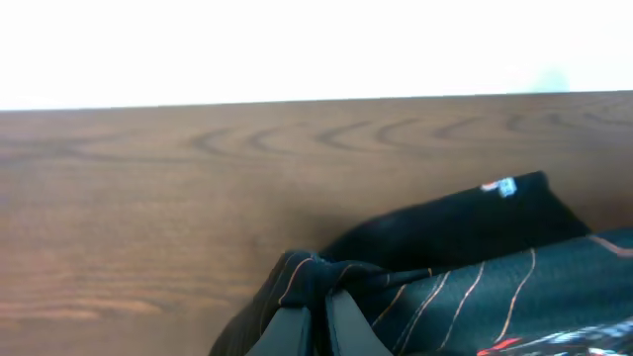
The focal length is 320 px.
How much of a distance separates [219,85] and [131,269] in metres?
0.312

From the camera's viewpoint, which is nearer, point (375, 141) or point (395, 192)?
point (395, 192)

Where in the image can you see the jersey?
[445, 288]

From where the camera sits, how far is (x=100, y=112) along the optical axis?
1.724 feet

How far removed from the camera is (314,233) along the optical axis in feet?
1.327

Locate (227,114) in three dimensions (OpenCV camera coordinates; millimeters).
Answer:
(-153, -108, 540)

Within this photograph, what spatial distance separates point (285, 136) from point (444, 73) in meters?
0.305

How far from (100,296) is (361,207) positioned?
0.319 metres

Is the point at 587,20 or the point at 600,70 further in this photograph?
the point at 600,70

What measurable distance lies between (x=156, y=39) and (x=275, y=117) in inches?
8.10

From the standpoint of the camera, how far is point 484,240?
0.403 m

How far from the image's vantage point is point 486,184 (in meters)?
0.464

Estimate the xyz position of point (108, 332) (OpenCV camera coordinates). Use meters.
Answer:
(-0.212, 0.155, 0.320)

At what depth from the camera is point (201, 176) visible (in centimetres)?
45.2

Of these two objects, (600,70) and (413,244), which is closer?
(413,244)

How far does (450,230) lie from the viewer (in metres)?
0.410

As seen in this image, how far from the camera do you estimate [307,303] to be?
7.6cm

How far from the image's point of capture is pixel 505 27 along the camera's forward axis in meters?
0.510
